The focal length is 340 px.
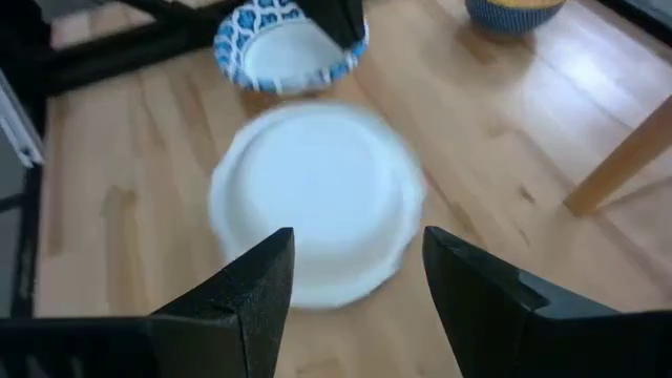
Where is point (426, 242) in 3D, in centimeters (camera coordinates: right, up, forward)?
(2.9, -1.6, 10.4)

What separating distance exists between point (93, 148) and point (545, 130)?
1.665ft

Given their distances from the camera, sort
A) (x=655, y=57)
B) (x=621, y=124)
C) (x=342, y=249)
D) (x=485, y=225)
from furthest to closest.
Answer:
1. (x=655, y=57)
2. (x=621, y=124)
3. (x=485, y=225)
4. (x=342, y=249)

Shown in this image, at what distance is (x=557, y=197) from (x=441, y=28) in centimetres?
27.3

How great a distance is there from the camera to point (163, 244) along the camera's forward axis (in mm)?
326

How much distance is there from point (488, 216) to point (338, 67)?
0.733 feet

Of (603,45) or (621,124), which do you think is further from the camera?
(603,45)

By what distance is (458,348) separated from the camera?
0.280ft

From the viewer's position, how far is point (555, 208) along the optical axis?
0.315 metres

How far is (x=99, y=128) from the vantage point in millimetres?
415

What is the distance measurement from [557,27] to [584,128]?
6.83 inches

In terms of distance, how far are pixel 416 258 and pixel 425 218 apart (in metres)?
0.041

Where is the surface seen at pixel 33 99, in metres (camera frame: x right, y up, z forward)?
(-0.376, 0.113, 0.425)

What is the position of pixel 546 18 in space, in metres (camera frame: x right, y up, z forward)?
(0.246, 0.196, 0.388)

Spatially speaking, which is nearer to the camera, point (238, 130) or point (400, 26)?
point (238, 130)

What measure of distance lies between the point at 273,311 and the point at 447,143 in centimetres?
32.2

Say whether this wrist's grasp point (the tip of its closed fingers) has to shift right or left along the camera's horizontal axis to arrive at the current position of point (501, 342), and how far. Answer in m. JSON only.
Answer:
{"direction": "right", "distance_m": 0.023}

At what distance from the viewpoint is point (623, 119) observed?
361 mm

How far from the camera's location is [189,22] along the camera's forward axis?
0.453 meters

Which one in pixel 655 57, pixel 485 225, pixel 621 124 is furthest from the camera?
pixel 655 57

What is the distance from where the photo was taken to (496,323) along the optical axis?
0.070 m

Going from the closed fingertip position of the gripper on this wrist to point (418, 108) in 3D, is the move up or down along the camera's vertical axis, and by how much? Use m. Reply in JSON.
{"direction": "up", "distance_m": 0.111}

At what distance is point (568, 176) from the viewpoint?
0.331 metres

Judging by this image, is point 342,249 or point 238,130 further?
point 238,130

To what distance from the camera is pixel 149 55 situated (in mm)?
460

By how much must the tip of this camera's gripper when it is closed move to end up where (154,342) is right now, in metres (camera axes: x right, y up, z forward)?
(-0.028, 0.003, -0.076)

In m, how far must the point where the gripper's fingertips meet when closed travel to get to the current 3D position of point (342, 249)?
0.164
